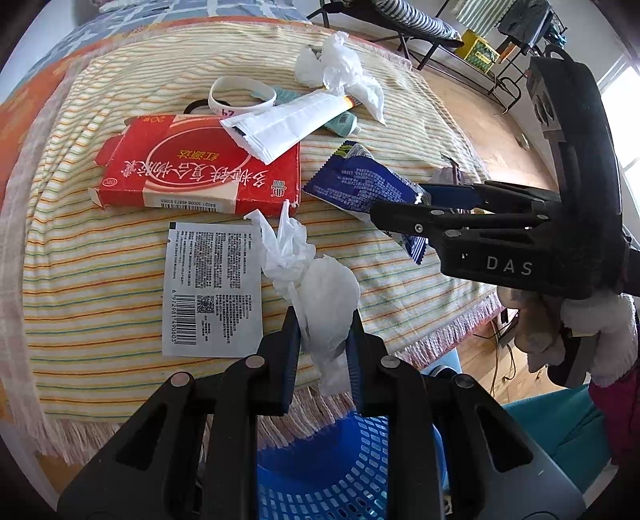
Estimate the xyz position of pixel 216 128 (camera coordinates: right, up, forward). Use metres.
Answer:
(-0.074, 0.088, 0.148)

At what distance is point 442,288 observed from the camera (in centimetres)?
19.3

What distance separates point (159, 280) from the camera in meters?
0.12

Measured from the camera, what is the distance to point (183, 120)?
14.3cm

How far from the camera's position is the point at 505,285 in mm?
83

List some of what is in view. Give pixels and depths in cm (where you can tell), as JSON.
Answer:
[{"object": "blue wrapper", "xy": [360, 187], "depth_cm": 16.3}, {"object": "striped cloth", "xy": [100, 280]}, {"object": "silver sachet", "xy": [211, 288], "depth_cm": 13.2}, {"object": "blue basket", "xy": [328, 468]}, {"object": "crumpled white tissue wad", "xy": [320, 296], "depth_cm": 10.7}]

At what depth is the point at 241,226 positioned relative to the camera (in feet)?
0.49

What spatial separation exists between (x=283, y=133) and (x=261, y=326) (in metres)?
0.12

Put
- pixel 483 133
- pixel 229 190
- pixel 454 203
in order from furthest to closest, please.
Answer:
pixel 483 133
pixel 454 203
pixel 229 190

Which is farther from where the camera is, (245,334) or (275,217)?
(275,217)

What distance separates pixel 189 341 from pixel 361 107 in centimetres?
28.1

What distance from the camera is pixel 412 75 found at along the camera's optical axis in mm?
375

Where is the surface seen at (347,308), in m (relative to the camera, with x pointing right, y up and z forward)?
(0.012, -0.025, 0.109)

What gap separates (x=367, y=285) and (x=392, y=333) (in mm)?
39

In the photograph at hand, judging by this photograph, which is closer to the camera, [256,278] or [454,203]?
[256,278]

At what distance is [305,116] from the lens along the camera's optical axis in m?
0.16

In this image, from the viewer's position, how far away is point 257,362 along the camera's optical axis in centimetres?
7.6

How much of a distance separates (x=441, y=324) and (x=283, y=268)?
144 millimetres
